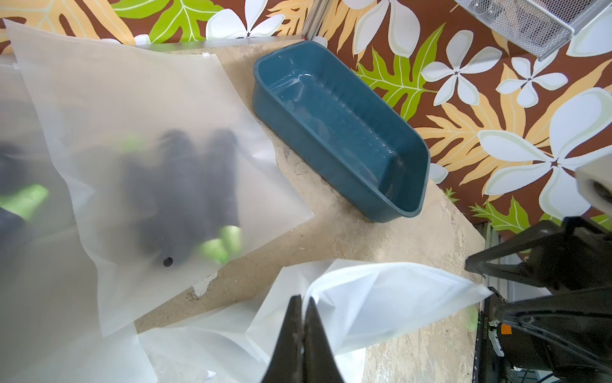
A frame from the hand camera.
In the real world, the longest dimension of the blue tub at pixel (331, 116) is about 34.9 cm.
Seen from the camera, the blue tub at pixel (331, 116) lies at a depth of 48.4 cm.
